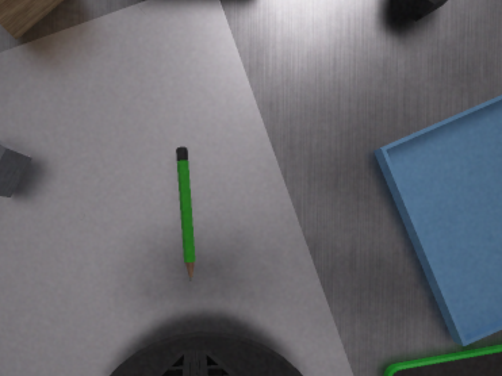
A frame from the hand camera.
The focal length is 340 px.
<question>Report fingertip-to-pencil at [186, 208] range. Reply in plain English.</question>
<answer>Straight-line range from the fingertips to the pencil at [186, 208]: 4 inches.</answer>
